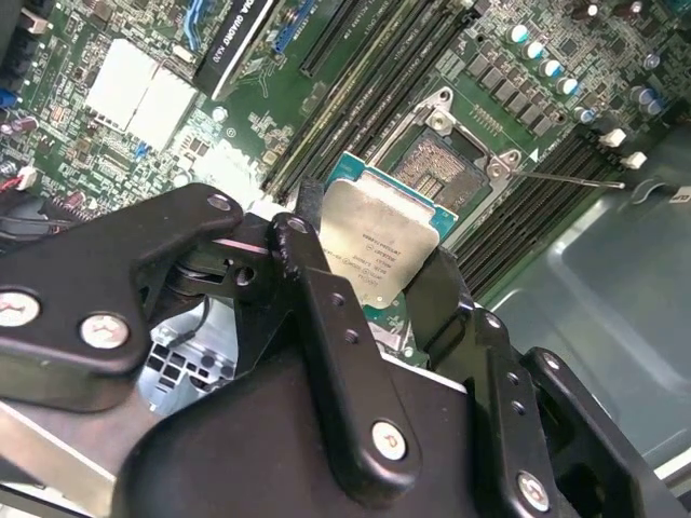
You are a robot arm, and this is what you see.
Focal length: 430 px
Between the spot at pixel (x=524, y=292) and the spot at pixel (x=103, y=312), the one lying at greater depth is the spot at pixel (x=524, y=292).
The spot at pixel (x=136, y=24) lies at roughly 215 mm from the camera.
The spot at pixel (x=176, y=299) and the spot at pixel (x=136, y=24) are 187 mm apart.
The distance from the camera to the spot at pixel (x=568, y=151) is 251 mm.
